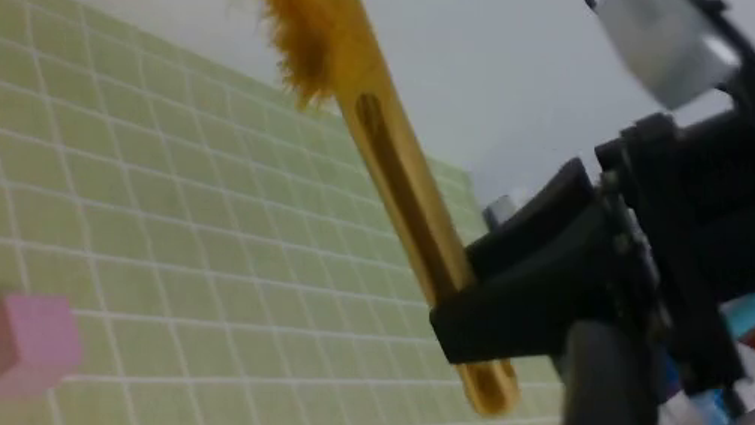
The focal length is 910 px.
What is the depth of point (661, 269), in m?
0.291
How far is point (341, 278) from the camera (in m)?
0.737
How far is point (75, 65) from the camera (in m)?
0.618
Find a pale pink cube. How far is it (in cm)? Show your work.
Pixel: (24, 340)
Endpoints: (25, 295), (25, 397)
Size in pixels = 397 - 295 = 102 px
Real size ≈ 4.9 cm
Depth = focal length * real size / size in pixels = 910 * 4.9 / 102 = 43.7 cm
